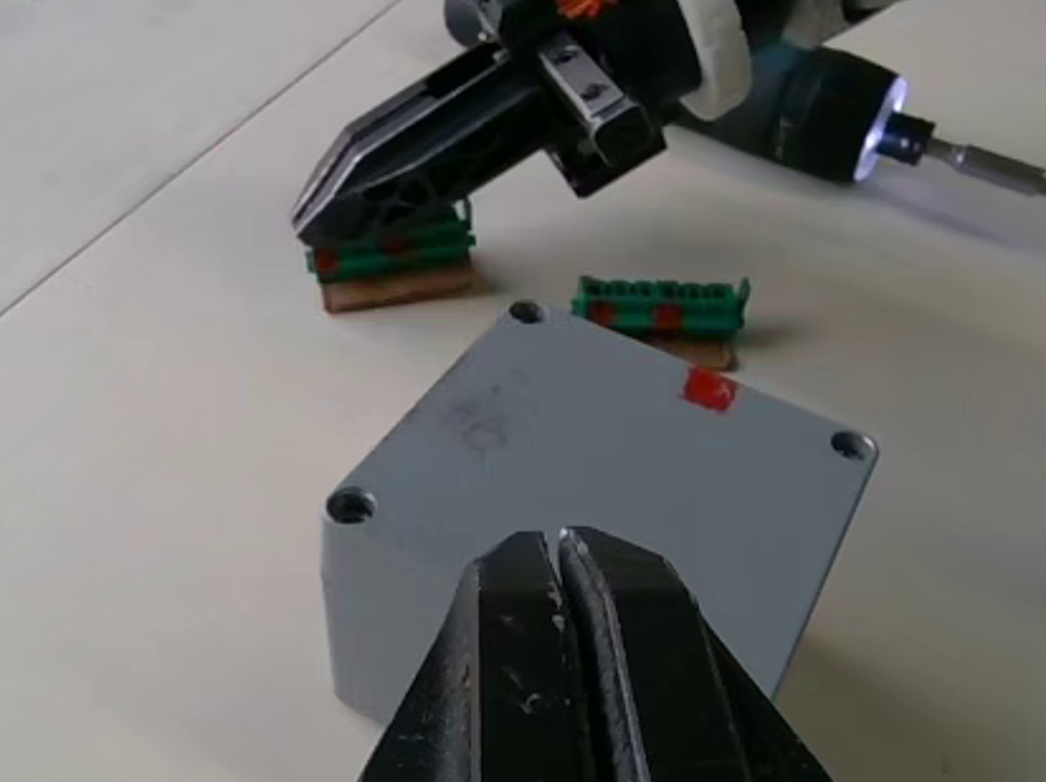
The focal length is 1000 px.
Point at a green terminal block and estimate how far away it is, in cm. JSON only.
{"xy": [639, 307], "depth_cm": 27.2}
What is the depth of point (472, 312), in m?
0.286
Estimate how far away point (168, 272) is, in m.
0.290
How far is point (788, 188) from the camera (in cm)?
34.4
